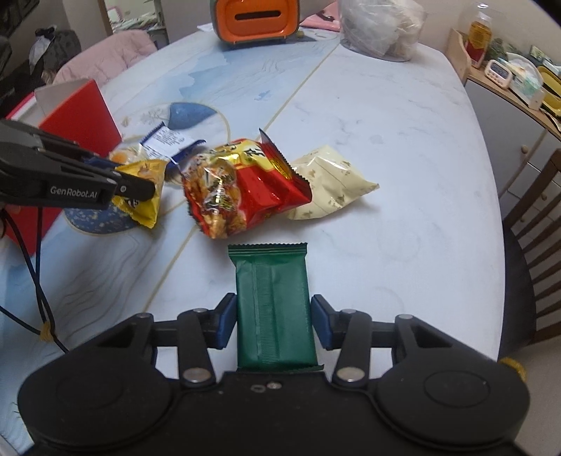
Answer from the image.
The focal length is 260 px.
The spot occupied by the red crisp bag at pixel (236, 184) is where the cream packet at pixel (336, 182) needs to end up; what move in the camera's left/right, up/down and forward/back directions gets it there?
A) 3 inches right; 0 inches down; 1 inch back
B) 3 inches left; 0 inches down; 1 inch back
B
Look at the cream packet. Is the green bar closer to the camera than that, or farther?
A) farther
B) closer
B
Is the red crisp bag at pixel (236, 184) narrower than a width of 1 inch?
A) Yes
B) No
B
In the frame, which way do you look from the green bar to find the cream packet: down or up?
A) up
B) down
A
